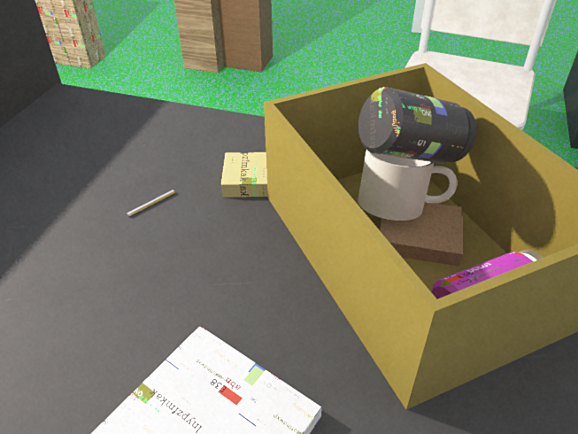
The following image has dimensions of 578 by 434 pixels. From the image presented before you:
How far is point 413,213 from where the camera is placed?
72.5 cm

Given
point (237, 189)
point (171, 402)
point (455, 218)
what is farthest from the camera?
point (237, 189)

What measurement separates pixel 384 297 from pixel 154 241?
1.198 feet

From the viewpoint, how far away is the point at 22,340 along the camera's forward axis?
0.637 metres

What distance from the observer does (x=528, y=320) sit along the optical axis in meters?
0.560

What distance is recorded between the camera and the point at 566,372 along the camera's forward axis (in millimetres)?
608

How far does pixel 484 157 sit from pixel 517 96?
123.1 cm

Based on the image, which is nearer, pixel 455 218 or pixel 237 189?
pixel 455 218

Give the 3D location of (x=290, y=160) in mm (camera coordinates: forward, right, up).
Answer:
(682, 2, 72)

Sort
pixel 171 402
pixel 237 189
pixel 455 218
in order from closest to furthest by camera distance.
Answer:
1. pixel 171 402
2. pixel 455 218
3. pixel 237 189

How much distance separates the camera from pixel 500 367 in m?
0.612

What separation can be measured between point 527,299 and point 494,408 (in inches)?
5.26

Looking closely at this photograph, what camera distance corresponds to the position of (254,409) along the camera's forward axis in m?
0.552

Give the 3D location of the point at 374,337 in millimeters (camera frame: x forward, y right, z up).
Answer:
(596, 95, -133)

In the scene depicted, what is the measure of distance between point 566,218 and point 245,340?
1.310ft

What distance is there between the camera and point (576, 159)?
2.299 meters

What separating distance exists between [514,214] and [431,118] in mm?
183

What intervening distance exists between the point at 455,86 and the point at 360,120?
0.171 m

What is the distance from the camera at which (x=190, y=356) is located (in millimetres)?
598

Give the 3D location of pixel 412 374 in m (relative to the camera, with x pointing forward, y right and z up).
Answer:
(0.534, 0.122, -0.155)

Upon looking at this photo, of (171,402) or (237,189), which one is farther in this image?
(237,189)

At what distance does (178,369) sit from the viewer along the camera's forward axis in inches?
23.05
